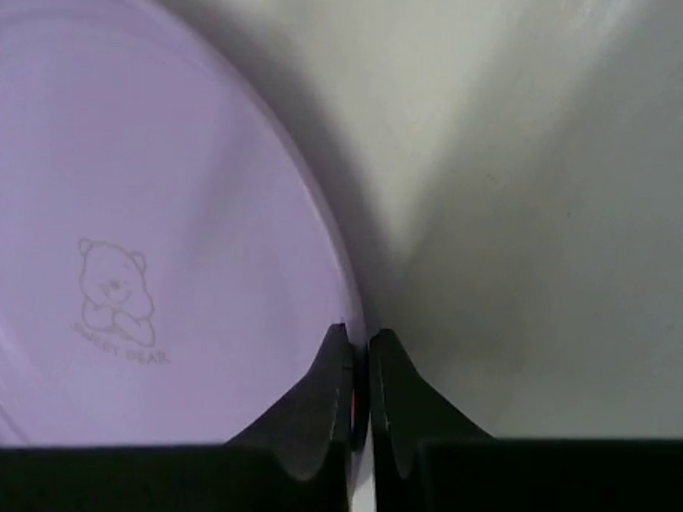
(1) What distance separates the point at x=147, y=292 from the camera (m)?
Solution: About 0.194 metres.
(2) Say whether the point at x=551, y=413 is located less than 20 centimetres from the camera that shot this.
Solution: Yes.
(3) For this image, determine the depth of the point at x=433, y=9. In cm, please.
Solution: About 11.4 centimetres.
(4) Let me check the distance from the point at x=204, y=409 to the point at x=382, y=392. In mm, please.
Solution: About 111 millimetres.
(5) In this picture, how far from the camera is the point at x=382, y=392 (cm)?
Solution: About 9.9 centimetres.
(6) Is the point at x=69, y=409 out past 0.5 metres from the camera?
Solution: No.
